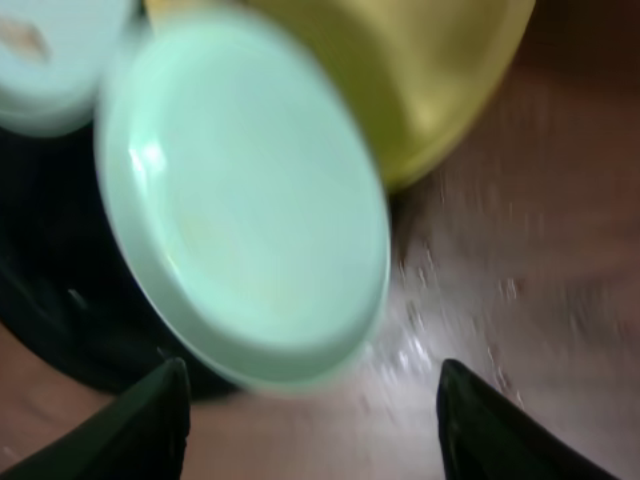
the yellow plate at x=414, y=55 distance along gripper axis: 137 millimetres
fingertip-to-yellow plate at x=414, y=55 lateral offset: 46 millimetres right
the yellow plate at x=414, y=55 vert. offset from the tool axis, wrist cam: 66 millimetres up
